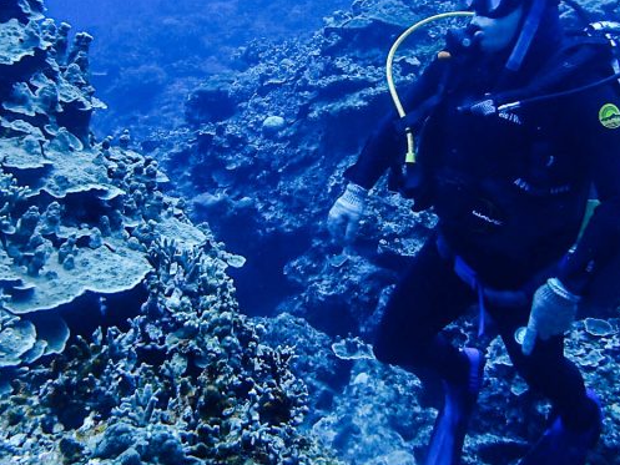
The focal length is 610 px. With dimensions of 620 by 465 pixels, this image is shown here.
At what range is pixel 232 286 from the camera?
454 centimetres

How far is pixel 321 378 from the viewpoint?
6.82 meters

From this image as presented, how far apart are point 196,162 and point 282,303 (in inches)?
130

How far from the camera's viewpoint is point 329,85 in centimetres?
917

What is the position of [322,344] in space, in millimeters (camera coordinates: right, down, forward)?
(135, 1222, 7083)

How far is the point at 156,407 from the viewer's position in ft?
9.77

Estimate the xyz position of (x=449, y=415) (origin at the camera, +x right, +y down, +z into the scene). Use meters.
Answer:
(1.08, 1.39, 4.99)

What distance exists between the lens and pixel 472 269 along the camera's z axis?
4.30 m

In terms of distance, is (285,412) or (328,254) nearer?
(285,412)

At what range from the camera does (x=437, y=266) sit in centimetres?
455

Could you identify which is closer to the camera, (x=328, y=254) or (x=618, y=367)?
(x=618, y=367)

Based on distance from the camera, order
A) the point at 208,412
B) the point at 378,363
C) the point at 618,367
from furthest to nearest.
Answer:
the point at 378,363
the point at 618,367
the point at 208,412

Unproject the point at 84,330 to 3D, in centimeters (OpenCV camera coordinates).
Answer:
(-150, 63, 414)

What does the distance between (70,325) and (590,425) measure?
3.60 m

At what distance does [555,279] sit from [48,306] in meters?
3.01

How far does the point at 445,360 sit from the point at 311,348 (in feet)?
7.85

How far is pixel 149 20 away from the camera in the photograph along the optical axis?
3234 centimetres

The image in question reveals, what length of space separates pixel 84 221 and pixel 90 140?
4.87ft

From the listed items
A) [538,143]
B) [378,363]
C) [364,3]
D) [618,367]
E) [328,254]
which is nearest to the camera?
[538,143]

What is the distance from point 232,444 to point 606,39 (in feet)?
10.2

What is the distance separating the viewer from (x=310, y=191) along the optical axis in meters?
8.74

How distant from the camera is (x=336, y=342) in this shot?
23.3 ft

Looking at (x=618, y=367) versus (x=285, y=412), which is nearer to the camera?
(x=285, y=412)
